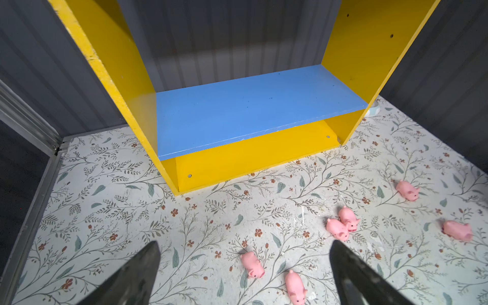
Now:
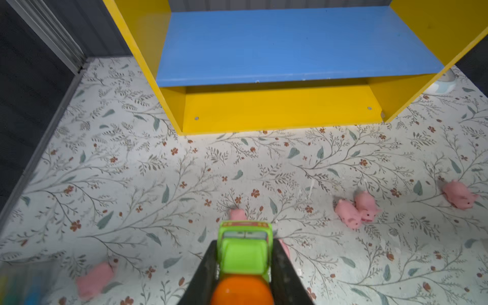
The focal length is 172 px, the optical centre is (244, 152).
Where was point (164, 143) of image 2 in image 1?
[163, 207]
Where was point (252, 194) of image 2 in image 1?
[256, 234]
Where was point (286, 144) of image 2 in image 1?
[273, 181]
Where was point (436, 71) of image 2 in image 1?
[364, 107]
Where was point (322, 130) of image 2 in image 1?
[298, 162]
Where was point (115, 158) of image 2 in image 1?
[115, 235]
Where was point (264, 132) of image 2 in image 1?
[252, 174]
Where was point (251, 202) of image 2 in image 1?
[257, 242]
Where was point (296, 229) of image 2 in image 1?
[301, 256]
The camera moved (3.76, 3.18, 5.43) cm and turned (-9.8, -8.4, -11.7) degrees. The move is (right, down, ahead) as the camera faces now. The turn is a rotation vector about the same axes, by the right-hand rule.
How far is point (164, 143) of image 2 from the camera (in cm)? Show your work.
In image 1: (163, 207)
Lens distortion: small
Corrected for the turn = (163, 207) rotated by (9.8, 8.4, 11.7) degrees = (188, 161)
Disparity in x = 188 - 164 = 24 px
Pixels from centre = 188 - 244 = -56 px
Depth = (focal length × move right - pixels from centre × move ahead) / disparity = (172 × 3.76 - (-56) × 5.43) / 24 = (646.72 - (-304.08)) / 24 = 950.8 / 24 = 39.6 cm
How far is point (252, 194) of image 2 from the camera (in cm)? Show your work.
In image 1: (256, 234)
Lens distortion: small, but non-square pixels can throw off triangulation
Depth by eye ≈ 33.6 cm
